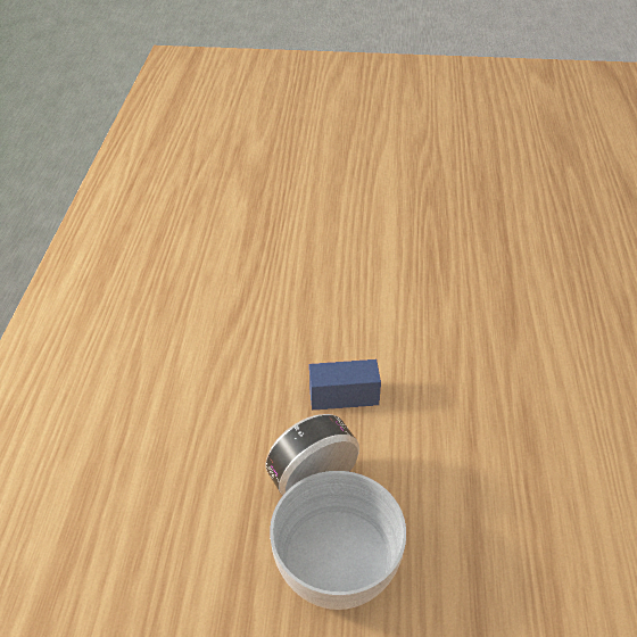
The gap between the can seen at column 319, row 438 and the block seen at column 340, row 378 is 6 centimetres.
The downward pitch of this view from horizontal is 45 deg.
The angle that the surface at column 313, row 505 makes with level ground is 72 deg.
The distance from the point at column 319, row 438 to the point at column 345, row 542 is 10 centimetres.
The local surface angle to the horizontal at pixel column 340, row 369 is 0 deg.
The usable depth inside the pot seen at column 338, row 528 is 5 centimetres.
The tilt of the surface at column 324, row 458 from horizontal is 90 deg.
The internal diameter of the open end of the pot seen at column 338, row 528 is 11 centimetres.
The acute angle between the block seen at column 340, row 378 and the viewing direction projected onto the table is 85 deg.
